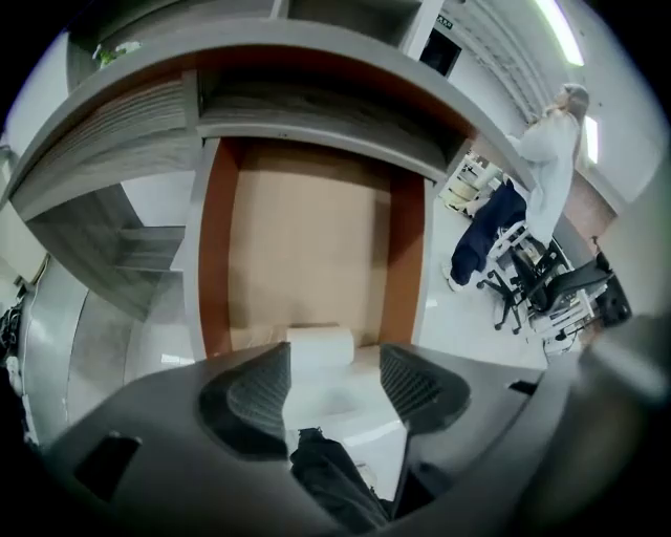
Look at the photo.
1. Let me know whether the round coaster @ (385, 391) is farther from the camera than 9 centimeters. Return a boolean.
I can't answer that: there isn't a round coaster in the photo.
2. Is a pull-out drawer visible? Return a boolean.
True
